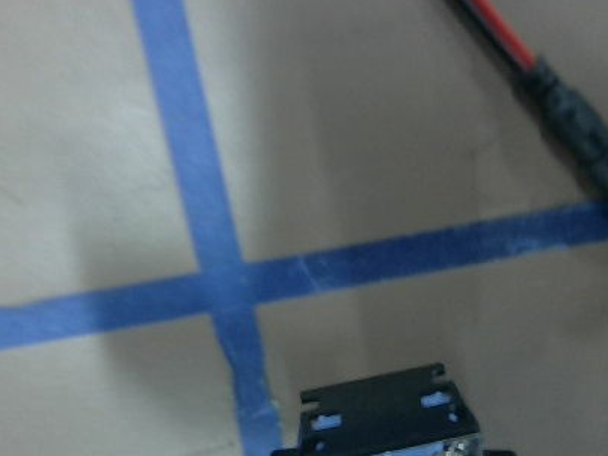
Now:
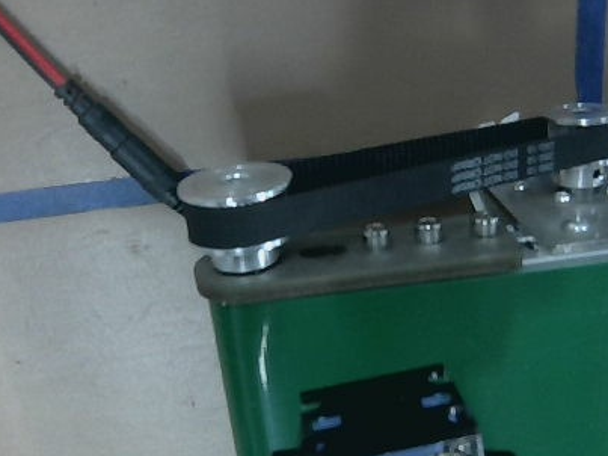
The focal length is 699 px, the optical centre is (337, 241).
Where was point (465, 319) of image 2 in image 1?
out of view
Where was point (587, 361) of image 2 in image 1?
out of view
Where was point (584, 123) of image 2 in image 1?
out of view
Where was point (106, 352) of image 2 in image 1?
out of view
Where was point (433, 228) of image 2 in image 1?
out of view
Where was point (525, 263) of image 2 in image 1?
out of view
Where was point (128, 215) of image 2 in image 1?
[574, 257]
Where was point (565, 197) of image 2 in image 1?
out of view
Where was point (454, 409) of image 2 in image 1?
on the gripper
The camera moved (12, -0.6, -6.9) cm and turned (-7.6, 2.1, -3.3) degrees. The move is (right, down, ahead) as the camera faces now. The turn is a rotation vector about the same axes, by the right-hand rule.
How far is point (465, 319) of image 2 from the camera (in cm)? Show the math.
In image 1: out of view, so can't triangulate
Depth by eye ≈ 18.1 cm
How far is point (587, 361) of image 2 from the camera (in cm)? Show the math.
In image 1: out of view, so can't triangulate
Depth by eye ≈ 19.1 cm
